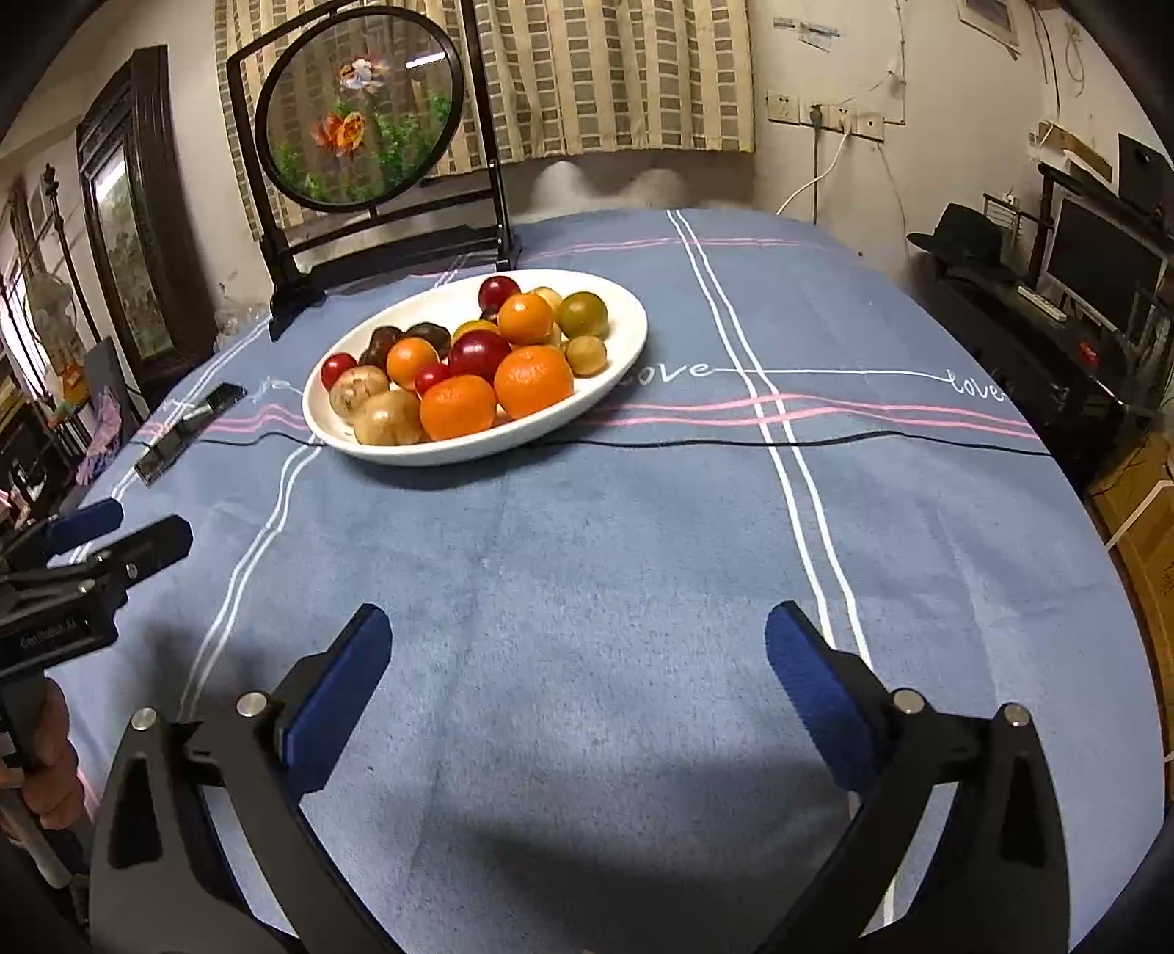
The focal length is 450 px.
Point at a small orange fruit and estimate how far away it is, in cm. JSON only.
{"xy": [523, 319], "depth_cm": 26.8}
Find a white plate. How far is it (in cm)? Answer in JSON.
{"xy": [450, 306], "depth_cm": 38.6}
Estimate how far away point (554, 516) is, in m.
0.215
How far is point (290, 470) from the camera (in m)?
0.269
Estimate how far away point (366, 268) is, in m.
0.516
